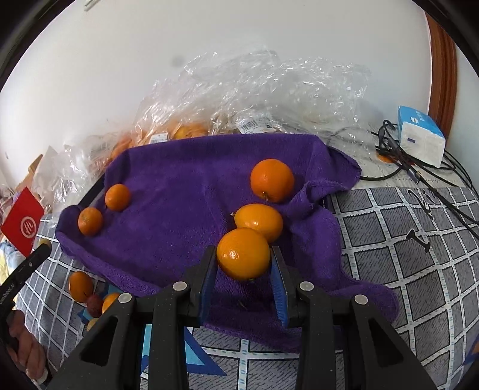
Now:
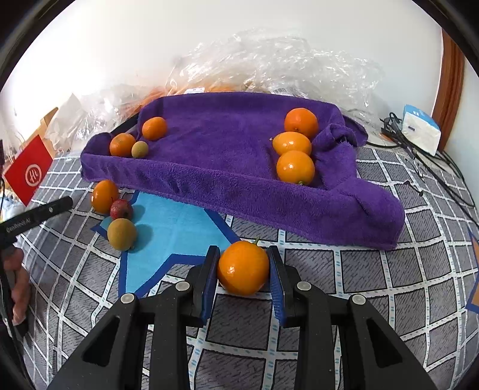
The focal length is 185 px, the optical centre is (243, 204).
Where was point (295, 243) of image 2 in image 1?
[259, 352]
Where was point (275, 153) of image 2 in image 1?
hidden
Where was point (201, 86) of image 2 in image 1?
[165, 130]
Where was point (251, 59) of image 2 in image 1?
[216, 86]
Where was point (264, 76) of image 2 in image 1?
[231, 108]
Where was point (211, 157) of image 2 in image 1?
[170, 240]
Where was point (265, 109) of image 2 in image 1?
[234, 154]
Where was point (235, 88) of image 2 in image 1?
[201, 128]
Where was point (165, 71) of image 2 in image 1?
[133, 113]
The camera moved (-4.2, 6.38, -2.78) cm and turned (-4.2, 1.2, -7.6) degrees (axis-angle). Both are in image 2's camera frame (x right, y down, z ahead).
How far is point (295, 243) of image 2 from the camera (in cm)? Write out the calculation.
Same point in image 1: (259, 352)
Lens distortion: too large to triangulate
Estimated depth ≈ 12.9 cm
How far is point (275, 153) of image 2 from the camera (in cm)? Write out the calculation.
Same point in image 1: hidden, so can't triangulate
Estimated depth ≈ 19.1 cm
